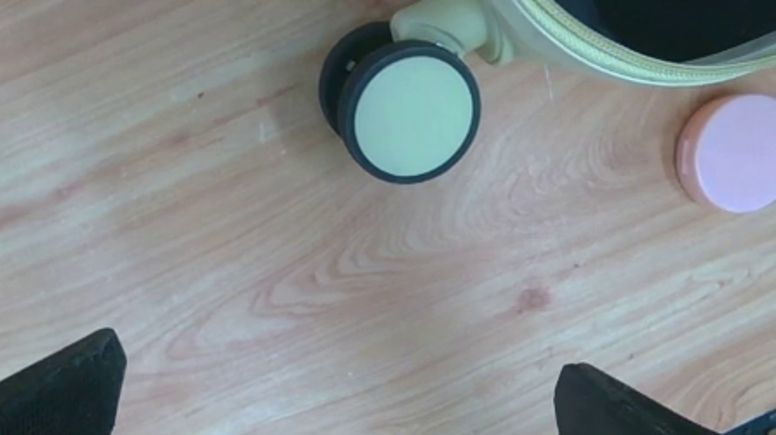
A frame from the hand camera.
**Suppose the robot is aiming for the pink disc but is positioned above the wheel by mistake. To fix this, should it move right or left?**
Right

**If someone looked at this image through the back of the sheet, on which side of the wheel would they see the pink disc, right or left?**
Left

